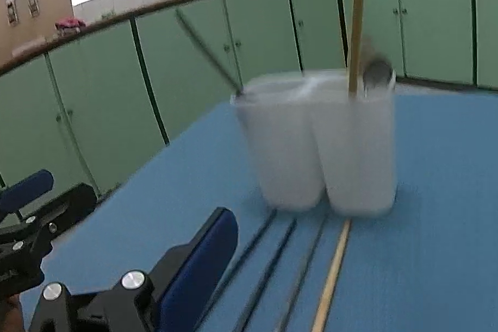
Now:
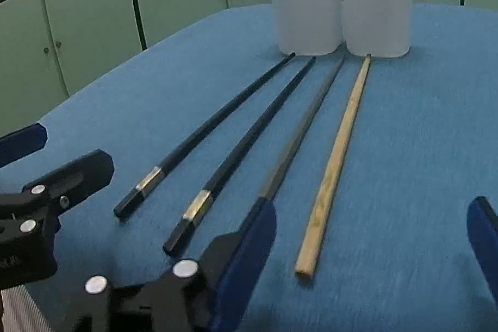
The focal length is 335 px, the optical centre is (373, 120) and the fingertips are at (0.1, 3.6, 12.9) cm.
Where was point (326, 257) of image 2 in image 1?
out of view
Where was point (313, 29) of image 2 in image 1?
[293, 181]
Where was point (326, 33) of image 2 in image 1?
[307, 184]
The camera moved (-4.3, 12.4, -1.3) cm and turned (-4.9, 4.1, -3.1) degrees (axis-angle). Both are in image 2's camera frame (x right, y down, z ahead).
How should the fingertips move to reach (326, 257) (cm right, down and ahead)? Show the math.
In image 1: out of view, so can't triangulate
Estimated depth ≈ 13.0 cm
Right of the camera ≈ -1.9 cm
Down from the camera ≈ 5.7 cm
Offset = (right, down, depth) − fingertips = (-1.9, 5.7, 13.0) − (0.1, 3.6, 12.9) = (-2.0, 2.1, 0.1) cm
Between the fingers? no
